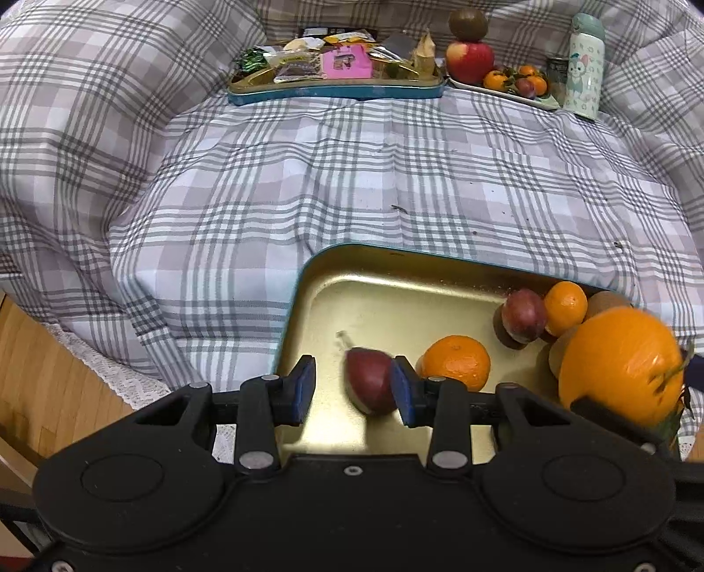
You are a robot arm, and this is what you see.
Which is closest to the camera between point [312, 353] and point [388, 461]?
point [388, 461]
